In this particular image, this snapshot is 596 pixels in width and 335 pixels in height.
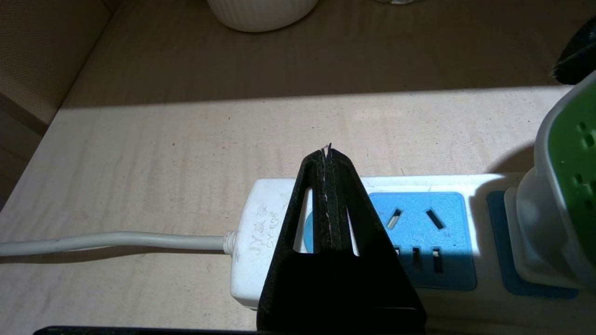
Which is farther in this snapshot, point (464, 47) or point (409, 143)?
point (464, 47)

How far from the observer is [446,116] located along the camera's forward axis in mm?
183

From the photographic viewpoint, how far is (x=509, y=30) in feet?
0.71

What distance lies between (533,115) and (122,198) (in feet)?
0.85

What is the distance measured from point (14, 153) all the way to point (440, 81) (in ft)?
1.02

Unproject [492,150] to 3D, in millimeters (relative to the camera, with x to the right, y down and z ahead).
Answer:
(111, -13, 171)

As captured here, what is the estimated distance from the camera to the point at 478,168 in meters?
0.17

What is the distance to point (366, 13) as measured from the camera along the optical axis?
243 mm

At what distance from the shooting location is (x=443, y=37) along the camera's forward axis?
219mm

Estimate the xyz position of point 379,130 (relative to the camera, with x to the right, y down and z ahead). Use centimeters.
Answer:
(4.9, -2.6, 18.3)

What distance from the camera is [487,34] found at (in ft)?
0.71

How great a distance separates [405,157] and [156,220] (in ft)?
0.50

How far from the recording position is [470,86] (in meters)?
0.19

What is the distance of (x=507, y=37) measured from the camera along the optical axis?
21.3 centimetres

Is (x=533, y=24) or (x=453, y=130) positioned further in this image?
(x=533, y=24)

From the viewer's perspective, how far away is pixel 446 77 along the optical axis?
0.20 m

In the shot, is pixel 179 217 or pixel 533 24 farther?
pixel 533 24

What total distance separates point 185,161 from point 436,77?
17.5 cm

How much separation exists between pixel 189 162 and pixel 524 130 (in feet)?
0.67

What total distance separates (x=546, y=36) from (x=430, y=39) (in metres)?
0.08

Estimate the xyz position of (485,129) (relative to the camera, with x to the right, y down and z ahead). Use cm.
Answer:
(11.1, -2.6, 17.7)
